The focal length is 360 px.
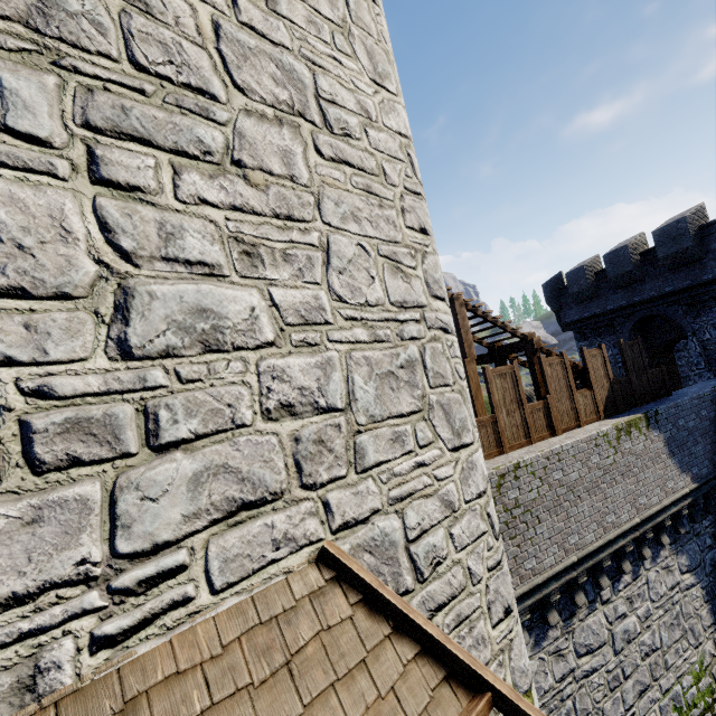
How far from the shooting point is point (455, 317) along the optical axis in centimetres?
990

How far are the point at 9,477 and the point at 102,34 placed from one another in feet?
10.4

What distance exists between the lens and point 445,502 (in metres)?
4.08

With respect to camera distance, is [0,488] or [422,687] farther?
[422,687]

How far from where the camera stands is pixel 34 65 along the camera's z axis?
236cm

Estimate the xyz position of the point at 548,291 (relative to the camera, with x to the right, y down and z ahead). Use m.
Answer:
(11.71, -4.08, 21.97)

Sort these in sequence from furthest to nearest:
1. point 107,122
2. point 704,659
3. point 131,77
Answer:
point 704,659
point 131,77
point 107,122

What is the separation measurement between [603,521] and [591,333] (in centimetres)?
1468

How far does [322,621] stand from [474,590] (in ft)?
7.51

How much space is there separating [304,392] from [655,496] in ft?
38.2

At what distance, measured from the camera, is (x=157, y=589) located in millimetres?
2230

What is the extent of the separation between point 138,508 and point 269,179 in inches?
115

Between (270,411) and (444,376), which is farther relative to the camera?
(444,376)

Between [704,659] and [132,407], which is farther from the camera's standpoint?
[704,659]

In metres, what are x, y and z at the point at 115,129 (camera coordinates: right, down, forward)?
(-1.76, -1.67, 2.61)

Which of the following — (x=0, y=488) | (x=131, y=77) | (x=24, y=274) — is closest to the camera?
(x=0, y=488)

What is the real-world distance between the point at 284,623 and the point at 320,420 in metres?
1.50

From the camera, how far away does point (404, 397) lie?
399 cm

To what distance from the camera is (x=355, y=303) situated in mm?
3791

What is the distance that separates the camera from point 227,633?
7.70ft

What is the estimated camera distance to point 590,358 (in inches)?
426

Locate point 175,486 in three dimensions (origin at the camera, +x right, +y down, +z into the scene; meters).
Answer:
(-1.23, 0.86, 2.40)

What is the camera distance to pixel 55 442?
2.06 metres
